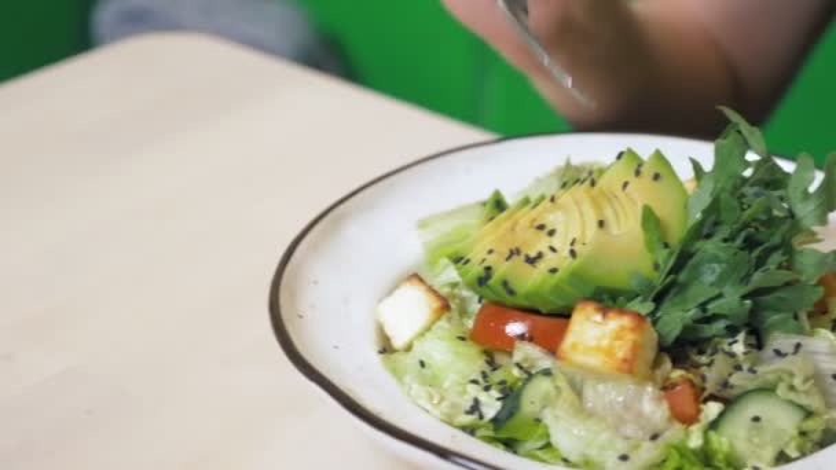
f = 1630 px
> If you measured the fried cheese cube seen at 609,340 with a tape, what would you get along its longest side? (Unit: m) Digits only.
0.029
> Please give distance of the cucumber slice seen at 525,408 from the red tomato piece seen at 516,327. (Unit: m) Digits only.
0.047
